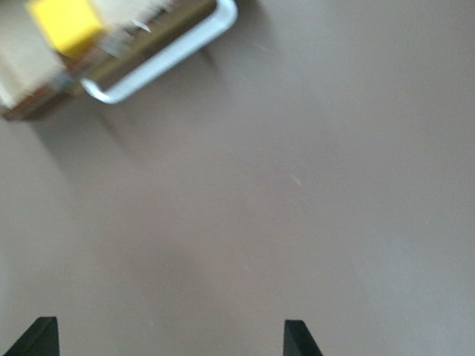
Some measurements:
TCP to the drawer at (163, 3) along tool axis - 21 cm
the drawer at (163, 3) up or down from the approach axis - up
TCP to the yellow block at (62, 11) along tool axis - 22 cm
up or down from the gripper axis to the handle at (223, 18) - up
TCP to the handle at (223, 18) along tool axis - 23 cm
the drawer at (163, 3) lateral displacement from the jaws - left: 2 cm
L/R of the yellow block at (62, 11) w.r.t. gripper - left
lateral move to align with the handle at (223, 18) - right: 3 cm
